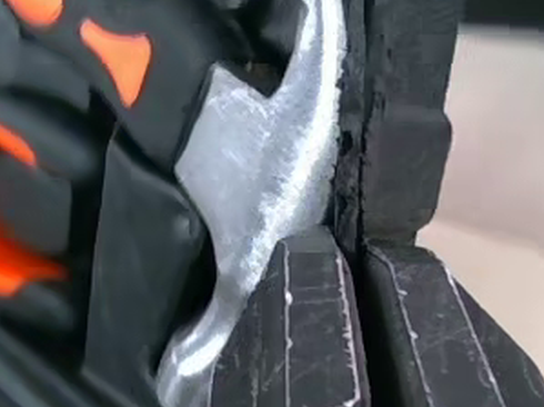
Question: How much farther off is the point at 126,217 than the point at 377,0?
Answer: 3.8 cm

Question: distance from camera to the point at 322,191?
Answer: 9.9 cm

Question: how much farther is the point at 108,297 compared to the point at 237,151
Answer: 2.8 cm

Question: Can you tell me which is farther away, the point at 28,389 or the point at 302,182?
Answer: The point at 28,389

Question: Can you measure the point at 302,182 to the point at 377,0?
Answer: 2.6 cm

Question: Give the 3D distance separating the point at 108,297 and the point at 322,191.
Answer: 5.8 cm

